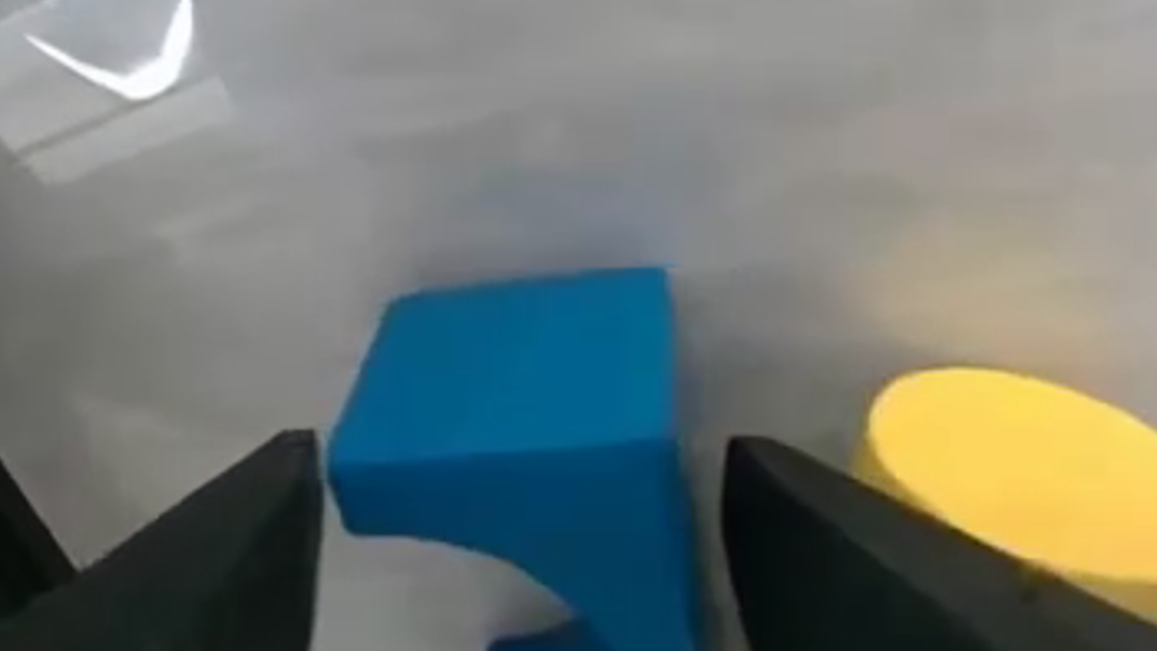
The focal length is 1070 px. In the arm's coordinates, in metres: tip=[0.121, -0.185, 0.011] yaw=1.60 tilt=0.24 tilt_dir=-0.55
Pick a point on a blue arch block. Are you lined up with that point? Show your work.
Blue arch block: pixel (527, 497)
Going straight down, the gripper lands at: (528, 477)
Offset right in the picture: about 0.000 m
Offset up in the picture: about 0.008 m
Picture right, in the arm's axes = (cos(yaw), sin(yaw)) = (cos(1.60), sin(1.60)) = (-0.029, 1.000)
Picture up, in the arm's axes = (-sin(yaw), cos(yaw)) = (-1.000, -0.029)
Move = offset right * picture right + offset up * picture up = 0.000 * (-0.029, 1.000) + 0.008 * (-1.000, -0.029) = (-0.008, 0.000) m
Target = tip + move = (0.121, -0.185) + (-0.008, 0.000) = (0.113, -0.185) m
Distance to move = sqrt((-0.008)^2 + 0.000^2) = 0.008 m
Lined up (within 0.02 m)? 0.008 < 0.02, so yes
